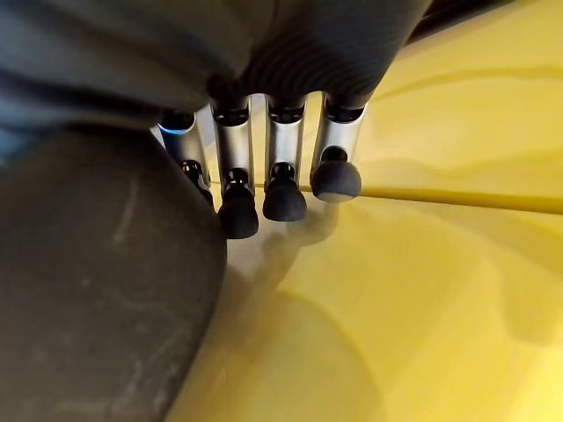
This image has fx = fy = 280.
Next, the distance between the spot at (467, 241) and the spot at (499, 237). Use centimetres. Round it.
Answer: 1 centimetre.
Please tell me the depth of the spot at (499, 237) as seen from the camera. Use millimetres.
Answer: 101 millimetres.
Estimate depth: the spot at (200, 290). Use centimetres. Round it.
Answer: 6 centimetres.
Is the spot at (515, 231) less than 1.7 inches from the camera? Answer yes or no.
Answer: No.
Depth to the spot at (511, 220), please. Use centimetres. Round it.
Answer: 10 centimetres.
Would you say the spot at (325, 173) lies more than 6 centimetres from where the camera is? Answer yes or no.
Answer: Yes.
